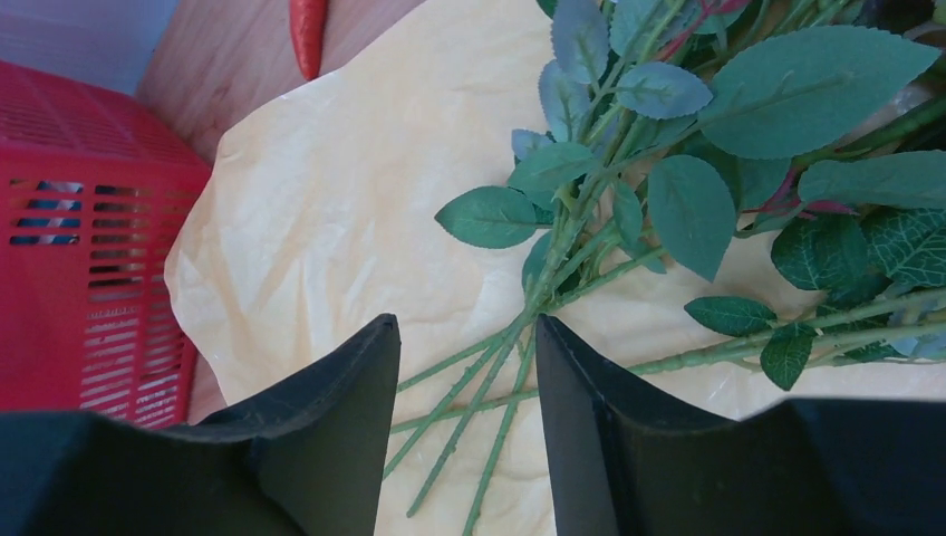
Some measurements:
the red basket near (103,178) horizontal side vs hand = left
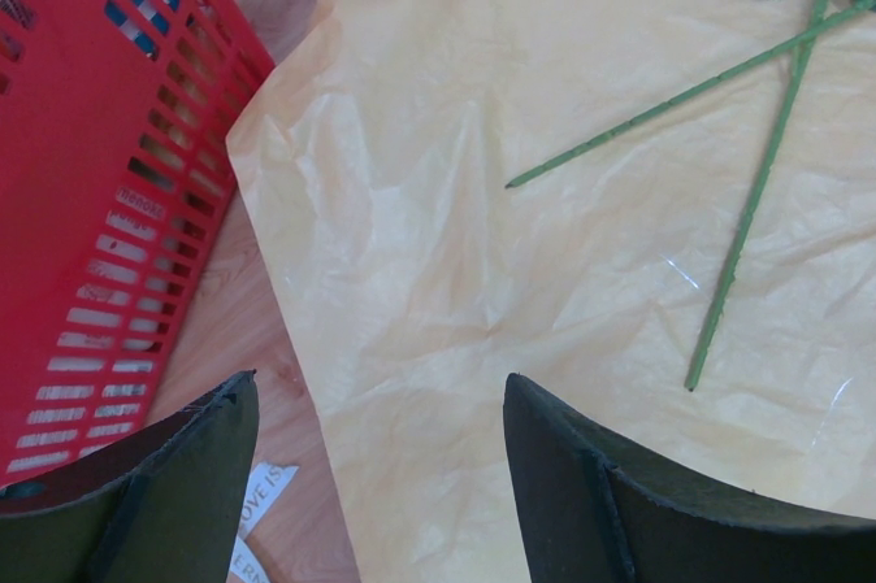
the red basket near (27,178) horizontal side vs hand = left
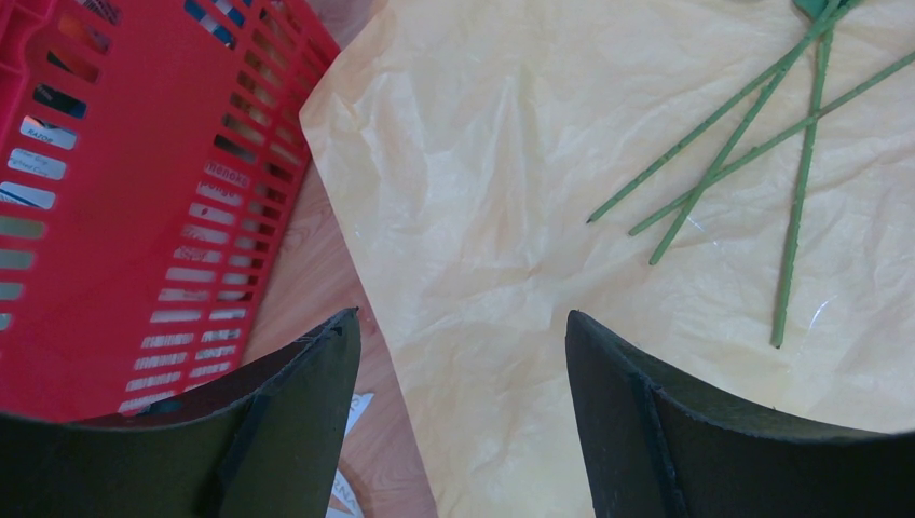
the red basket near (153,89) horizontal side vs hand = left
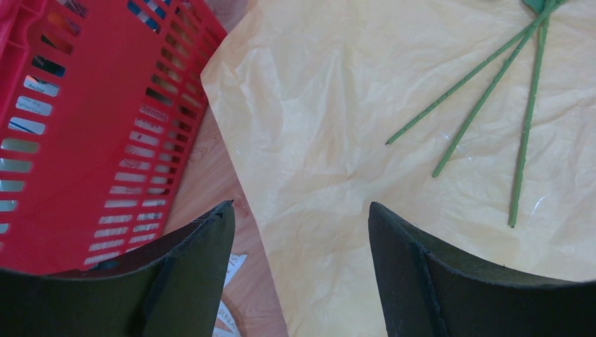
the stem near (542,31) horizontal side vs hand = right
